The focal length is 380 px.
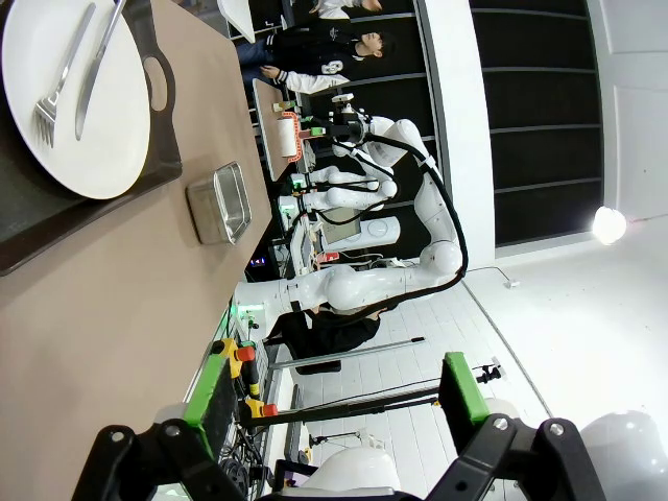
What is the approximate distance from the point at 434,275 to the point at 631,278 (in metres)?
4.23

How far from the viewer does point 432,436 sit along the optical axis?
104.86 inches

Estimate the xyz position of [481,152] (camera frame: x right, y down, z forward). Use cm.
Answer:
(193.6, -134.5, 453.9)

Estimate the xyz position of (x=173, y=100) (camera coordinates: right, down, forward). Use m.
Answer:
(-0.228, -0.224, 0.481)

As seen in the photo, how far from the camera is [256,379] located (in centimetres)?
106.7

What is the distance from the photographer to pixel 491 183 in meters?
4.67

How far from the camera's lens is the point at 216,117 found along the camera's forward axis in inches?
31.29

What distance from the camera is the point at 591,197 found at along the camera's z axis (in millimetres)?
4728

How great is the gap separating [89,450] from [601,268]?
527.5 cm

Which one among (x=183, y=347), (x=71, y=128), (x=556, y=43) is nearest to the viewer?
(x=71, y=128)

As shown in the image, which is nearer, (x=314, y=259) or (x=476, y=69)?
(x=314, y=259)

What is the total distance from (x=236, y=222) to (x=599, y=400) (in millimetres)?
3106

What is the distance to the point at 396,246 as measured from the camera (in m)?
5.45

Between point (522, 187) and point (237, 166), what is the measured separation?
4977 millimetres

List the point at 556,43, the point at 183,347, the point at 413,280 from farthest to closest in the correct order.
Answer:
the point at 556,43
the point at 413,280
the point at 183,347

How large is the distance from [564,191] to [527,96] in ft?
4.83

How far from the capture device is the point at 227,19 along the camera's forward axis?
114.4 centimetres

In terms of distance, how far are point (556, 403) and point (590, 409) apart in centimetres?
29.9

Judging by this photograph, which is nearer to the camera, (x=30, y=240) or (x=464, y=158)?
(x=30, y=240)

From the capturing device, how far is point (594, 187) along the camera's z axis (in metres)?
4.66

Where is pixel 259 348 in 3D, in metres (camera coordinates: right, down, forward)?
(-0.260, 0.325, 1.308)

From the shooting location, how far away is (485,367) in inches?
33.22

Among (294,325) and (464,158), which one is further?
(464,158)
